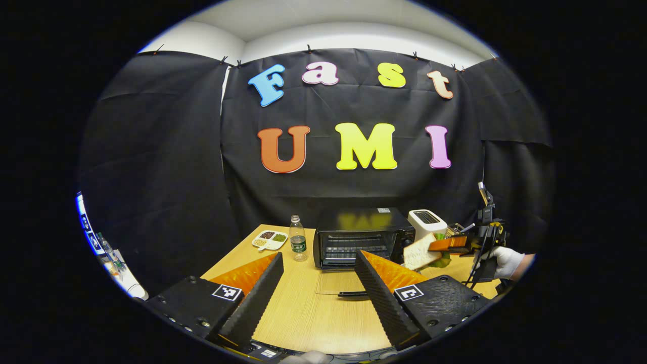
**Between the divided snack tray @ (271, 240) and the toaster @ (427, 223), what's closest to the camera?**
The toaster, it seems.

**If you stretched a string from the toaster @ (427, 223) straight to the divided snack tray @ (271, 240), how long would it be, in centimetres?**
Best guess: 66.5 centimetres.

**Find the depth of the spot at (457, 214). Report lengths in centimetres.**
The spot at (457, 214) sits about 74.7 centimetres away.

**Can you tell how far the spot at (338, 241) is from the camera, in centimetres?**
The spot at (338, 241) sits about 62.6 centimetres away.

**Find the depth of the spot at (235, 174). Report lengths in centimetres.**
I'd say 89.0 centimetres.

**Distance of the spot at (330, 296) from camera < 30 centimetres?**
No.

